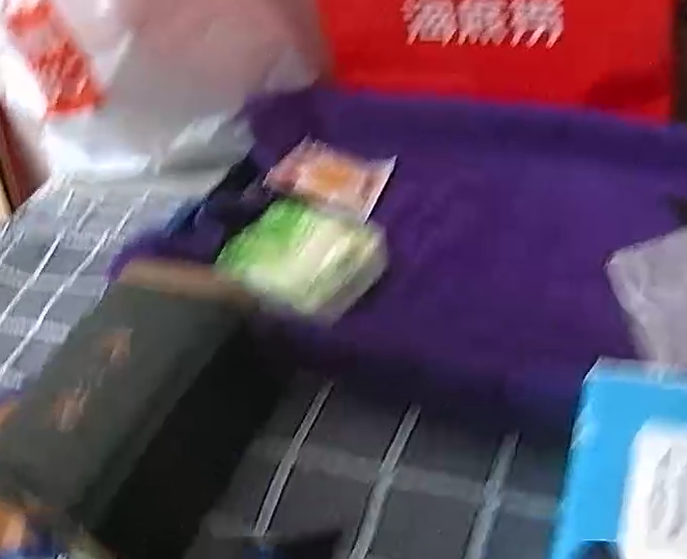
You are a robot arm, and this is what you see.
How far away does point column 226, row 426 sit from the point where this was shot in centimetres? Answer in JSON. Answer: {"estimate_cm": 25.1}
How far away does point column 376, row 56 sit from the point where this was shot in centimetres? Answer in JSON. Answer: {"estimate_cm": 41.2}
How far away does point column 461, row 271 sit from the point where this was shot in centimetres? Answer in JSON. Answer: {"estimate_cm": 31.7}
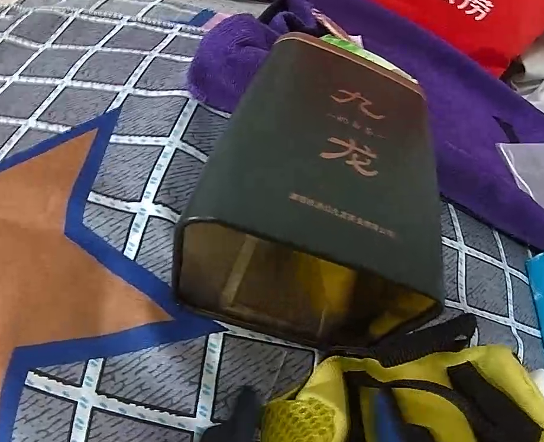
How far away does point column 390, row 159 sit from the point where this was shot in centimetres? Answer in JSON. Answer: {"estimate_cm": 11.7}
How far away does point column 107, row 244 sit from the point where this was shot in centimetres? Answer in JSON. Answer: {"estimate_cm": 13.6}
How far away does point column 84, row 41 sit from the point where this was shot in centimetres? Answer in JSON. Answer: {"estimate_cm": 20.8}
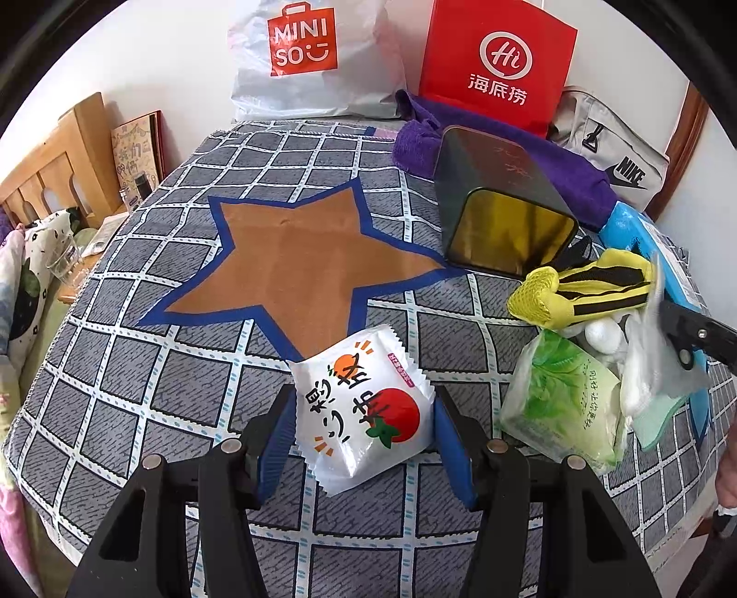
How far away does point column 435, row 275 sit from the point where this was shot in centimetres? Answer in JSON. Answer: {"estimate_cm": 17.0}
How far away does point column 213, row 326 sit from the point where this was shot in centimetres? Answer in JSON. Answer: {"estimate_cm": 13.6}
How far away does point column 455, row 229 sit from the point where this was shot in centimetres? Answer in JSON. Answer: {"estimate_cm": 15.6}
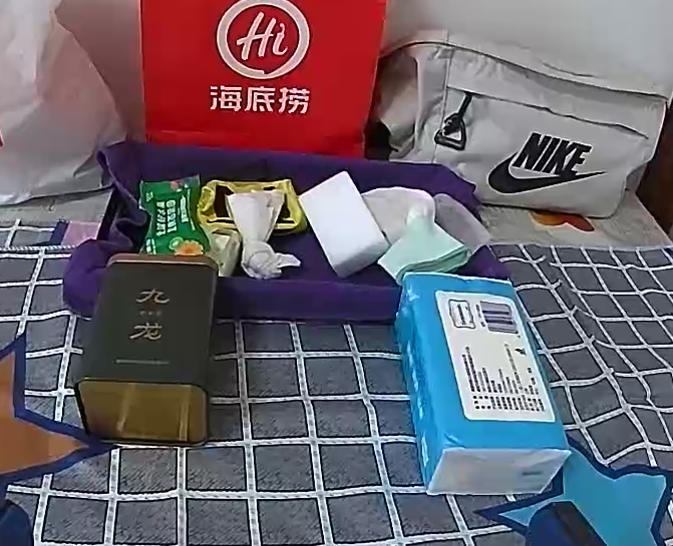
How far away does point column 358, row 540 sit from the point where this was shot in centimetres? Answer in JSON. Answer: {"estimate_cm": 34.1}
How far away does point column 529, row 374 sit from the point where this was shot in centimetres? Answer in JSON. Answer: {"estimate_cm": 39.3}
How far away does point column 189, row 240 sit from the point where this was shot in centimetres? Answer in JSON. Answer: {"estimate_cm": 47.2}
